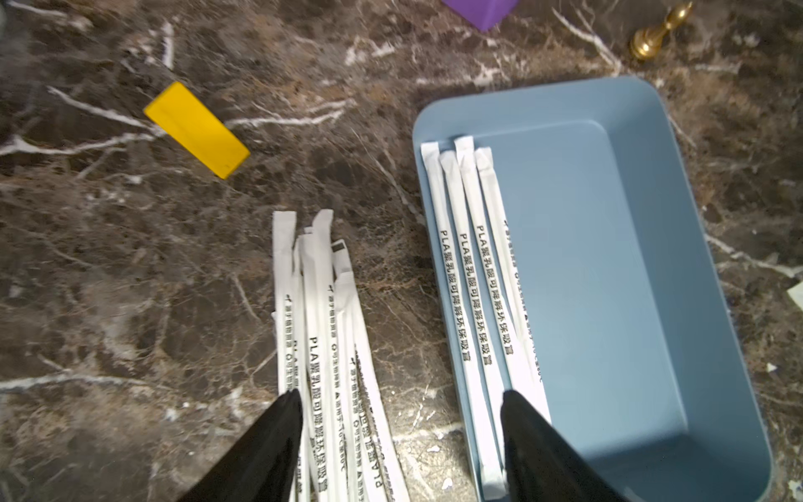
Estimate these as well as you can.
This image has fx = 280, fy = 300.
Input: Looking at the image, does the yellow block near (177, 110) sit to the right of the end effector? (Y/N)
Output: N
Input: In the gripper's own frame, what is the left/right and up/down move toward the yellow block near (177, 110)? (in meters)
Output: It's 0.145 meters to the left and 0.077 meters up.
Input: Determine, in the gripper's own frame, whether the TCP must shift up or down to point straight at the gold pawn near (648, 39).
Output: In the gripper's frame, pointing straight at the gold pawn near (648, 39) requires the gripper to move up.
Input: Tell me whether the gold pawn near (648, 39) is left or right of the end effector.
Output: right
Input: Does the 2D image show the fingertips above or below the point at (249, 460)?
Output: The fingertips appear above the point at (249, 460) in the 2D image.
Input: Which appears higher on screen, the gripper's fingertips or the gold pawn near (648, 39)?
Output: In the photo, the gold pawn near (648, 39) appears higher than the gripper's fingertips.
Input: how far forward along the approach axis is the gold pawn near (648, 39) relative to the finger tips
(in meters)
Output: 0.230 meters in the pointing direction.
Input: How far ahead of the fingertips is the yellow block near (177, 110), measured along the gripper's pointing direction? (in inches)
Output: 5.6 inches more.
